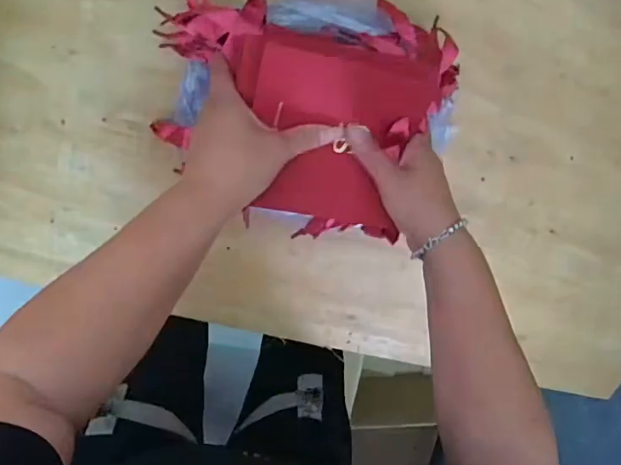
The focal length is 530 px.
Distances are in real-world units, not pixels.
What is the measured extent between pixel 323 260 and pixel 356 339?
13.2 cm

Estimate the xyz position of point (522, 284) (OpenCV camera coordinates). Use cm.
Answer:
(29.6, 6.3, 68.1)

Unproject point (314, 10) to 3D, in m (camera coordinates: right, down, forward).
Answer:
(0.011, -0.208, 0.460)

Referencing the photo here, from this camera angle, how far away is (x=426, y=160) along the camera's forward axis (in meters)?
0.44

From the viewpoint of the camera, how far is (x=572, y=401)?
2.893 ft

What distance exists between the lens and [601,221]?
65.3 cm

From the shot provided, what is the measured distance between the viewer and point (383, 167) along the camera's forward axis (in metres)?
0.43

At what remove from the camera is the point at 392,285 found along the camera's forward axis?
0.66 meters

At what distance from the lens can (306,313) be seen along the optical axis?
2.217 feet

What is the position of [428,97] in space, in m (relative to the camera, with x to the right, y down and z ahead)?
(0.104, -0.116, 0.432)

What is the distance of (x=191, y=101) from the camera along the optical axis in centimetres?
48.6

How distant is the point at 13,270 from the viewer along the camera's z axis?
577mm

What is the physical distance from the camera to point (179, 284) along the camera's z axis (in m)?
0.36
